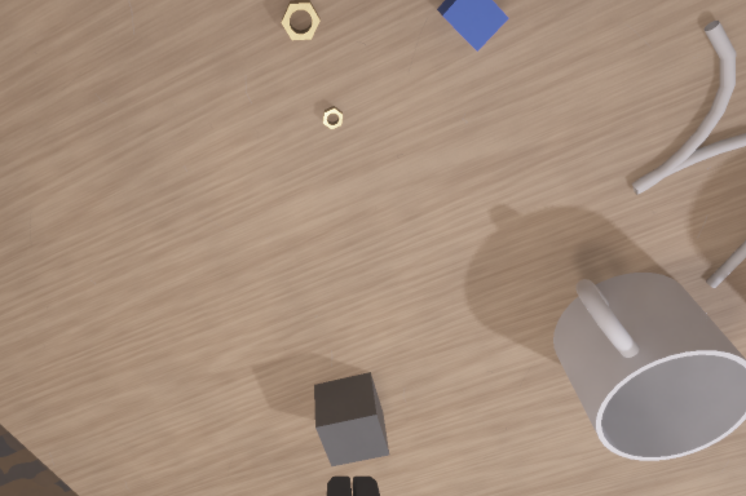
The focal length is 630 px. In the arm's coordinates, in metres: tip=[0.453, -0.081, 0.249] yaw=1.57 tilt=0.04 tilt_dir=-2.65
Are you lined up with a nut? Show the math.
Nut: pixel (332, 123)
Where the gripper would land: (319, 115)
Offset right in the picture ≈ 0.007 m
Offset up in the picture ≈ -0.004 m
Picture right, in the arm's axes = (cos(yaw), sin(yaw)) = (cos(1.57), sin(1.57)) = (0.001, 1.000)
Picture up, in the arm's axes = (-sin(yaw), cos(yaw)) = (-1.000, 0.001)
Move = offset right × picture right + offset up × picture up = 0.007 × (0.001, 1.000) + (-0.004) × (-1.000, 0.001) = (0.004, 0.007) m
Target = tip + move = (0.453, -0.081) + (0.004, 0.007) = (0.457, -0.074) m
Distance to move = √(0.004² + 0.007²) = 0.008 m
Lined up (within 0.02 m)? 0.008 < 0.02, so yes
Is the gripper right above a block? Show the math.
Block: pixel (472, 13)
Where the gripper would land: (319, 115)
Offset right in the picture ≈ 0.069 m
Offset up in the picture ≈ 0.053 m
Picture right, in the arm's axes = (cos(yaw), sin(yaw)) = (cos(1.57), sin(1.57)) = (0.001, 1.000)
Picture up, in the arm's axes = (-sin(yaw), cos(yaw)) = (-1.000, 0.001)
Move = offset right × picture right + offset up × picture up = 0.069 × (0.001, 1.000) + 0.053 × (-1.000, 0.001) = (-0.053, 0.069) m
Target = tip + move = (0.453, -0.081) + (-0.053, 0.069) = (0.400, -0.012) m
Distance to move = √((-0.053)² + 0.069²) = 0.087 m
Lined up (within 0.02 m)? 0.087 ≥ 0.02, so no
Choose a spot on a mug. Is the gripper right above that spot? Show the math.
Mug: pixel (662, 393)
Where the gripper would land: (319, 115)
Offset right in the picture ≈ 0.233 m
Offset up in the picture ≈ -0.175 m
Picture right, in the arm's axes = (cos(yaw), sin(yaw)) = (cos(1.57), sin(1.57)) = (0.001, 1.000)
Picture up, in the arm's axes = (-sin(yaw), cos(yaw)) = (-1.000, 0.001)
Move = offset right × picture right + offset up × picture up = 0.233 × (0.001, 1.000) + (-0.175) × (-1.000, 0.001) = (0.175, 0.233) m
Target = tip + move = (0.453, -0.081) + (0.175, 0.233) = (0.628, 0.152) m
Distance to move = √(0.175² + 0.233²) = 0.291 m
Lined up (within 0.02 m)? 0.291 ≥ 0.02, so no
